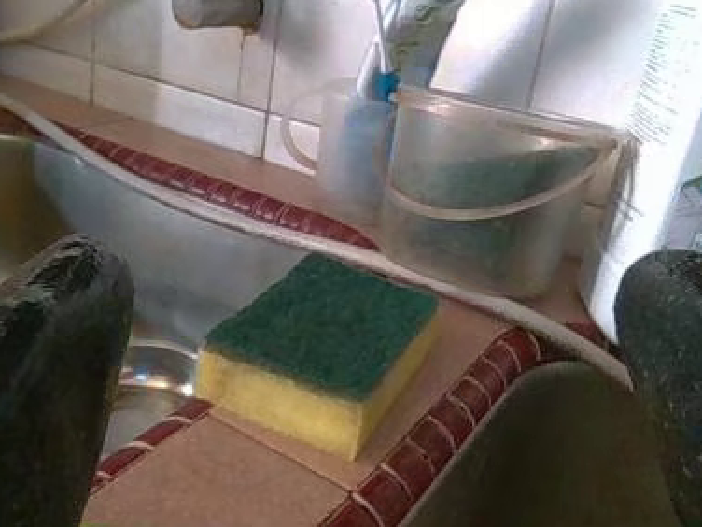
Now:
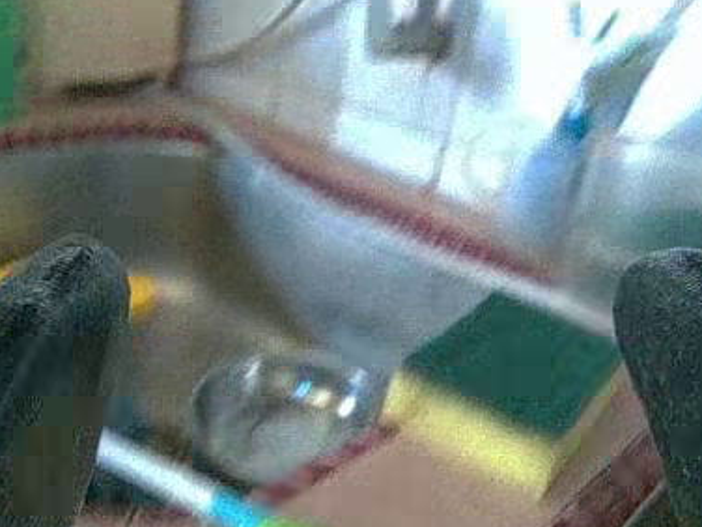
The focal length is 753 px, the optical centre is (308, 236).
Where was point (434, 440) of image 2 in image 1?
[243, 413]
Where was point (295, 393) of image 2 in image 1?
[135, 379]
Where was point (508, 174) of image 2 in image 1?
[327, 138]
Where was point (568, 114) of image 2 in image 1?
[377, 74]
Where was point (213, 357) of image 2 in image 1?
hidden
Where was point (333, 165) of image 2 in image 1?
[155, 142]
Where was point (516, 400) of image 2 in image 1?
[324, 363]
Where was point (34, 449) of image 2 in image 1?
on the gripper
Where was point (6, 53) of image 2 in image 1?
out of view
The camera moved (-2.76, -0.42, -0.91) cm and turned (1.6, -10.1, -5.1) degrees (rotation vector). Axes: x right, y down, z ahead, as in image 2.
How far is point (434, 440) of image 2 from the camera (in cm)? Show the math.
Same point in image 1: (243, 413)
Lens distortion: small
Corrected for the turn = (243, 413) rotated by (-1.6, 10.1, 5.1) degrees = (359, 434)
Disparity in x = 359 - 434 = -75 px
Pixels from centre = 359 - 308 = 51 px
Depth = (focal length × move right - pixels from centre × move ahead) / disparity = (753 × (-2.76) - 51 × (-0.91)) / (-75) = (-2078.28 - (-46.41)) / (-75) = -2031.87 / (-75) = 27.1 cm
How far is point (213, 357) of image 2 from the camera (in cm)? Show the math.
Same point in image 1: hidden, so can't triangulate
Depth ≈ 59.7 cm
